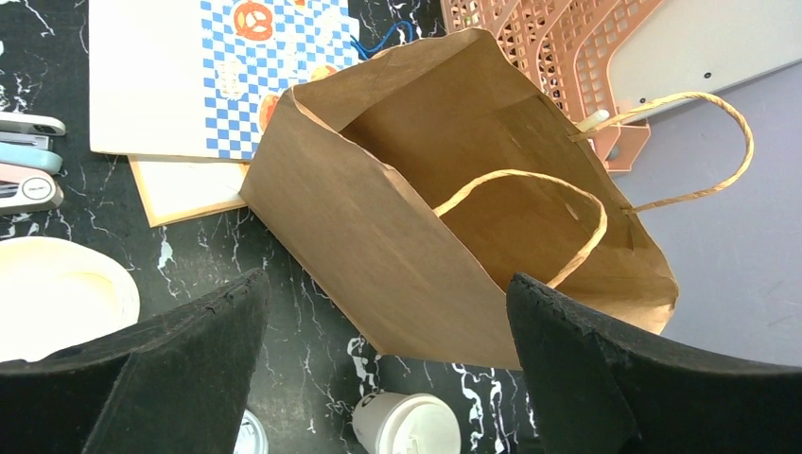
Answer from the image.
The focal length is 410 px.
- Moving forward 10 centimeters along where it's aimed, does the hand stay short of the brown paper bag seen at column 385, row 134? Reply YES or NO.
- YES
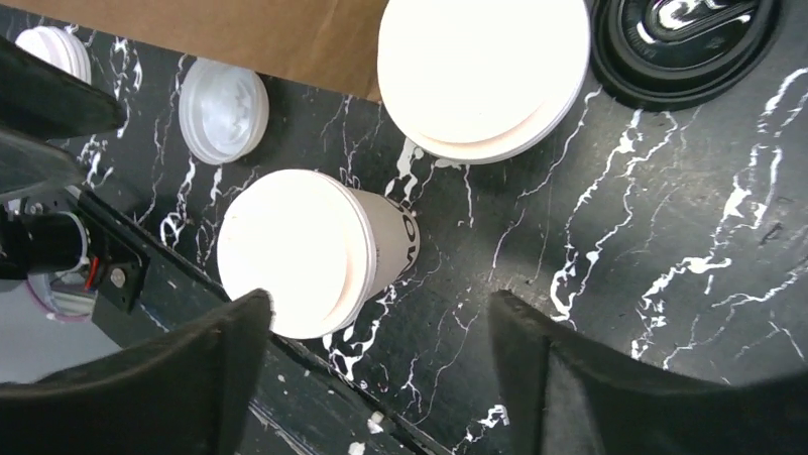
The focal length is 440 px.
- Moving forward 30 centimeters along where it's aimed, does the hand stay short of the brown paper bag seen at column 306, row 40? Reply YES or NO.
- NO
